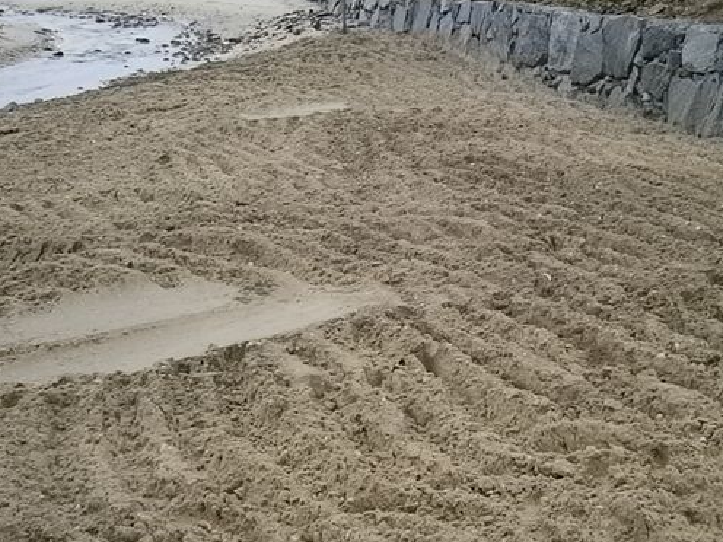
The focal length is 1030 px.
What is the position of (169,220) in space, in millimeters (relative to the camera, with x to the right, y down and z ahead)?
(-1116, -299, 6266)

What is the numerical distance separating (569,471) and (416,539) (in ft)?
1.86

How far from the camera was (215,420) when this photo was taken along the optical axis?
153 inches

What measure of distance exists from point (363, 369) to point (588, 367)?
0.88 metres

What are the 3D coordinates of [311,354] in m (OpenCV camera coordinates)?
(-0.20, 0.34, 4.28)

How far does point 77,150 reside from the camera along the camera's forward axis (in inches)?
347

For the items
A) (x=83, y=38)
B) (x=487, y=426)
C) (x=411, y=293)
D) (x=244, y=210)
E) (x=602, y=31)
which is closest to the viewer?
(x=487, y=426)

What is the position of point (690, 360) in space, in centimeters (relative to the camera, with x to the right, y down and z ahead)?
(123, 34, 379)

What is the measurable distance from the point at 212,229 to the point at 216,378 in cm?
191

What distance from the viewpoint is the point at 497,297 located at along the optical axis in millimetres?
4554

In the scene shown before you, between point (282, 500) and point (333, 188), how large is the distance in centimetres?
351

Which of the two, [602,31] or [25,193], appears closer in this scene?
[25,193]

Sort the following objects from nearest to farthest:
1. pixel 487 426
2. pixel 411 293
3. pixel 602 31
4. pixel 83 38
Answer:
pixel 487 426 < pixel 411 293 < pixel 602 31 < pixel 83 38

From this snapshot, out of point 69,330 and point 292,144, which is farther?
point 292,144

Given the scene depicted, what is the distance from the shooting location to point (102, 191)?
23.4 feet

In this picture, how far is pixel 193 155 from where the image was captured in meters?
7.99

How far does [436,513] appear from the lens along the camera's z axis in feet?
10.3

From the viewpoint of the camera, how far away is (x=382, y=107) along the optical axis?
8.92 meters

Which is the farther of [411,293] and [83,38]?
[83,38]

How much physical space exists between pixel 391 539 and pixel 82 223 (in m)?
3.90

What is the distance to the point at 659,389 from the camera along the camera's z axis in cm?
361

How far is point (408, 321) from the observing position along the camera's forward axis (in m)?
4.45

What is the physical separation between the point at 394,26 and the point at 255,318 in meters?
10.7
